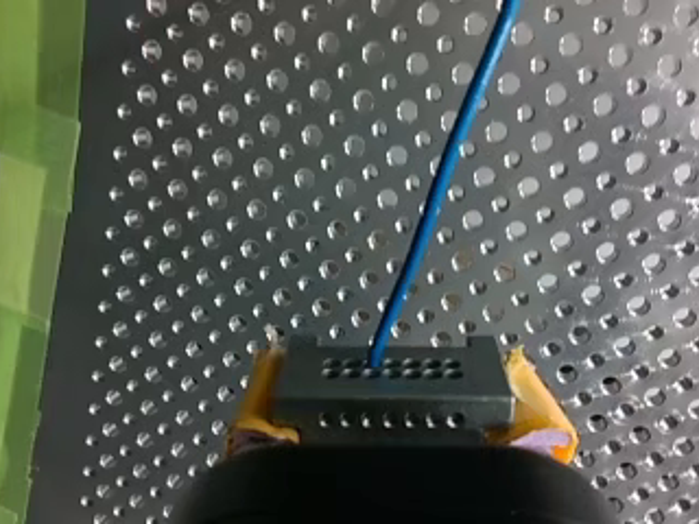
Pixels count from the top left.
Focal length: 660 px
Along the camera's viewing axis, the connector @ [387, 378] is 12 cm out.
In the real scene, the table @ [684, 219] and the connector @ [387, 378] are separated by 21 cm, point to point.
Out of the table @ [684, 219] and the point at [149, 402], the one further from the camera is the point at [149, 402].
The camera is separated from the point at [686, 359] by 29 cm.
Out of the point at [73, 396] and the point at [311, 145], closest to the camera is the point at [311, 145].
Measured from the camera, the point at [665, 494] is 31 cm away.
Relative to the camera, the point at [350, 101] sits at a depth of 29 cm.
